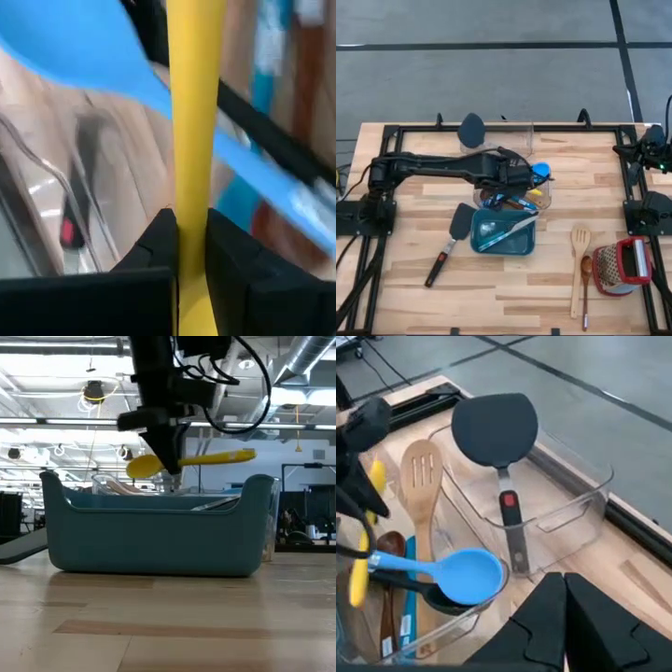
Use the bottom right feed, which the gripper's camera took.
which nearer the spot at (465, 491) vs the spot at (510, 606): The spot at (510, 606).
the spot at (529, 388) vs the black spatula at (498, 434) farther: The spot at (529, 388).
distance camera to the spot at (606, 565): 48.2 cm.
distance camera to the spot at (364, 421): 32.4 cm.
the spot at (642, 381) camera distance: 264.2 cm.
measured distance the black spatula at (498, 434) to the spot at (552, 652): 53.8 cm.
